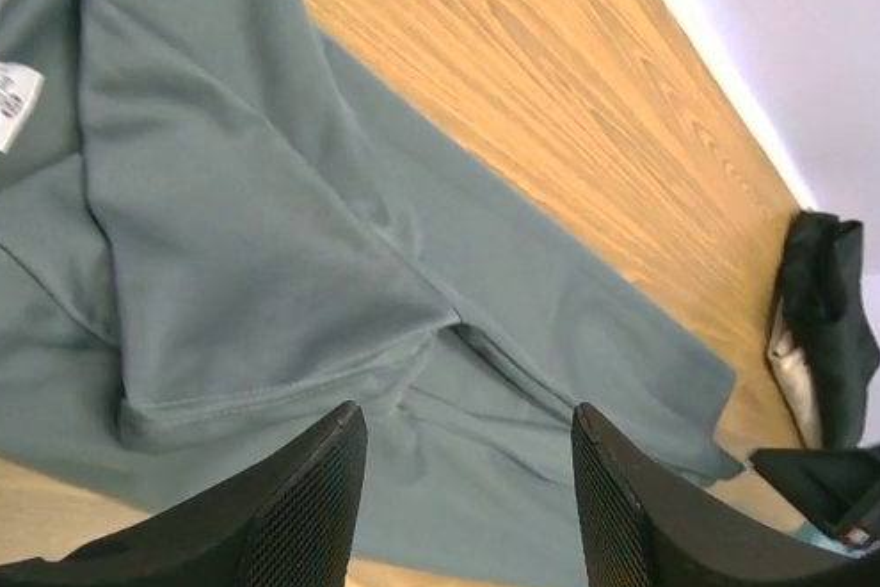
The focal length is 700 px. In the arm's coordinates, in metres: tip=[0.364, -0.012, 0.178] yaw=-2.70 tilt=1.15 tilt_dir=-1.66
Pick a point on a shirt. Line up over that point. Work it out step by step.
Shirt: pixel (240, 249)
Going straight down, the gripper lands at: (188, 393)
Gap right in the image ≈ 0.034 m
Gap up in the image ≈ 0.056 m
Image right, in the arm's axes = (cos(yaw), sin(yaw)) = (cos(-2.70), sin(-2.70)) = (-0.904, -0.427)
Image up, in the arm's axes = (-sin(yaw), cos(yaw)) = (0.427, -0.904)
Move = gap right × image right + gap up × image up = 0.034 × (-0.904, -0.427) + 0.056 × (0.427, -0.904) = (-0.007, -0.065) m
Goal = tip + move = (0.364, -0.012) + (-0.007, -0.065) = (0.357, -0.077) m
Length of the move = √((-0.007)² + (-0.065)²) = 0.065 m
Already lined up (within 0.02 m)? 0.065 ≥ 0.02, so no
